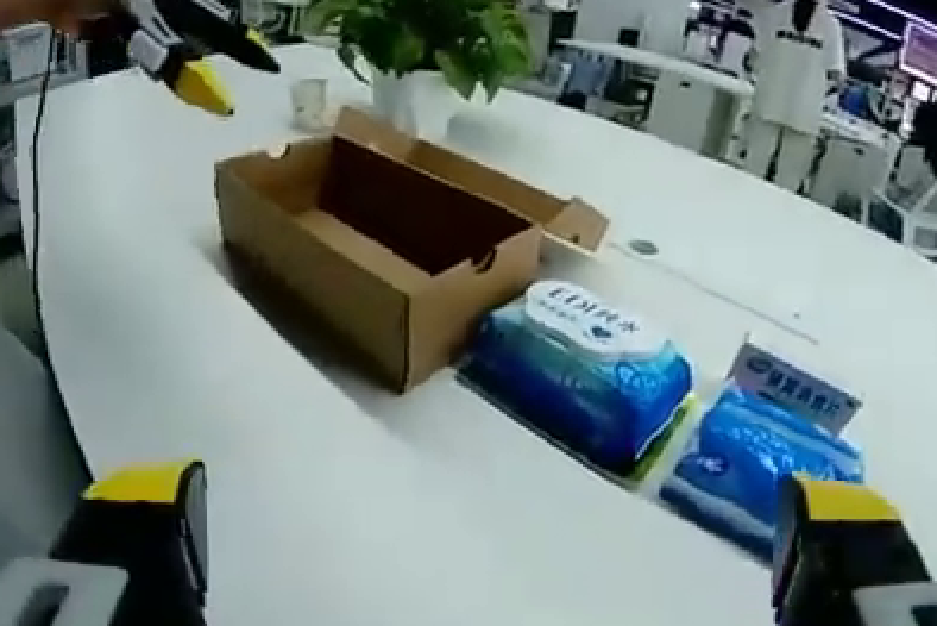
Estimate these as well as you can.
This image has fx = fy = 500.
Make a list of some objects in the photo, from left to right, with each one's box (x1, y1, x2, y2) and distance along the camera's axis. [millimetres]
- brown cardboard box: [216, 121, 542, 393], 506 mm
- white cup: [290, 79, 328, 131], 829 mm
- brown cardboard box: [335, 107, 609, 252], 459 mm
- blue wet wipes pack: [461, 281, 692, 476], 309 mm
- small white sign: [526, 281, 666, 357], 354 mm
- blue wet wipes pack: [661, 388, 863, 559], 262 mm
- small white sign: [730, 343, 861, 436], 322 mm

